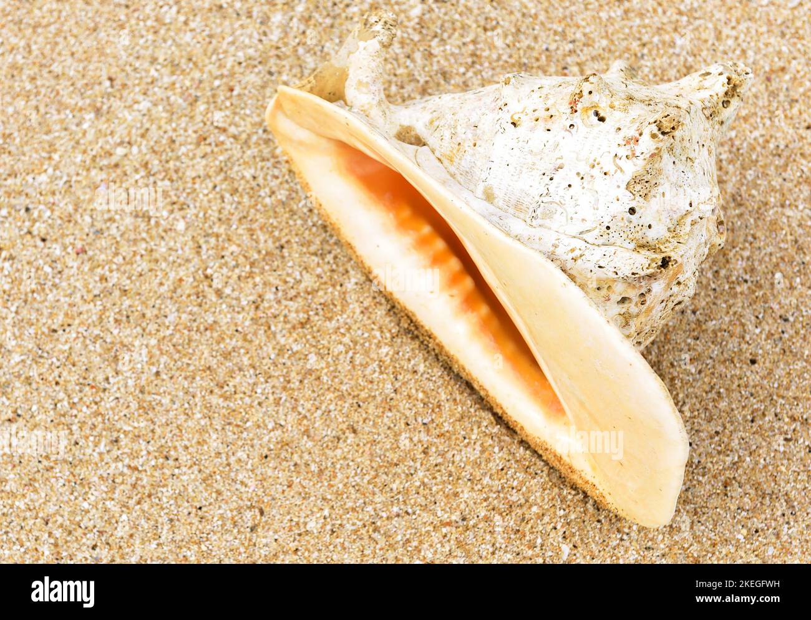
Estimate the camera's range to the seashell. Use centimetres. The depth is 20.8 cm.
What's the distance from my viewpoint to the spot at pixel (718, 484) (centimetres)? Depth: 25.7 cm.
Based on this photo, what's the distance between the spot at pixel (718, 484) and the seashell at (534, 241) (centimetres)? It comes to 9.7 cm.
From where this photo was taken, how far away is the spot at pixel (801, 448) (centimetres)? The camera is 25.9 cm from the spot at pixel (801, 448).
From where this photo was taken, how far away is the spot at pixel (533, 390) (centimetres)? It's 24.6 cm away.
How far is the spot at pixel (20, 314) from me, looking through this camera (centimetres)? It's about 25.4 cm away.
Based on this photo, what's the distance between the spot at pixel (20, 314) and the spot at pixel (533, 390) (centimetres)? I'd say 13.7 cm.
